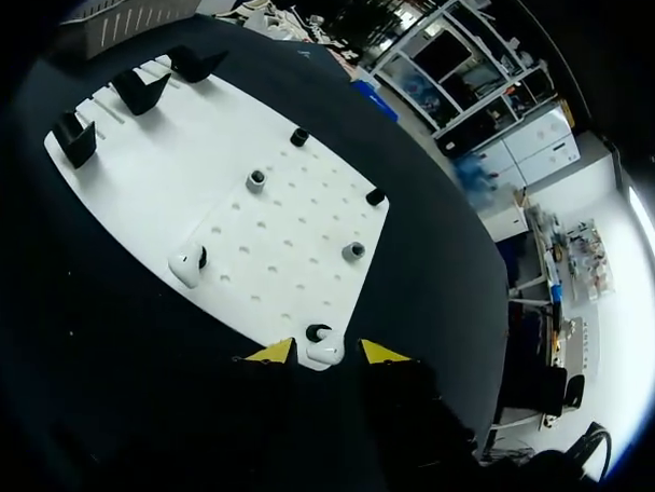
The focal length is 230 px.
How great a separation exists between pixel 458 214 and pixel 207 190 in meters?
0.34

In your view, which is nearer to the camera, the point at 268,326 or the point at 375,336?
the point at 268,326

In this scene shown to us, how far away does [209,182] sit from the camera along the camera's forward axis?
12.4 centimetres

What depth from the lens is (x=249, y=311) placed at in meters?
0.12

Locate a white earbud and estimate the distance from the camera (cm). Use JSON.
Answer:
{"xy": [323, 350], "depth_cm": 9.4}

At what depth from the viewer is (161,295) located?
98mm

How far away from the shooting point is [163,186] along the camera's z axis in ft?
0.35

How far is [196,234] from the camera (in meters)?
0.11

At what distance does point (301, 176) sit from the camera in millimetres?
161

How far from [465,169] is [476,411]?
290.4 cm

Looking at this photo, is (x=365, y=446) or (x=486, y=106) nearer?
(x=365, y=446)

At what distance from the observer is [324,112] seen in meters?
0.22

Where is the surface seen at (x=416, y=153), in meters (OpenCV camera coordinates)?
(0.132, -0.139, 0.302)

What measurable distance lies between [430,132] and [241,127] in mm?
3164

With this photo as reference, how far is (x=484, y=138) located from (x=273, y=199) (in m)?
3.16

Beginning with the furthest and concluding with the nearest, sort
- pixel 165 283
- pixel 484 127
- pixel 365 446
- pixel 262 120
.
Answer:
pixel 484 127 > pixel 262 120 > pixel 365 446 > pixel 165 283

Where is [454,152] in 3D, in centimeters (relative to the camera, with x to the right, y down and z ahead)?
(166.8, -125.1, 249.6)

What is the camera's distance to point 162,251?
0.10 metres
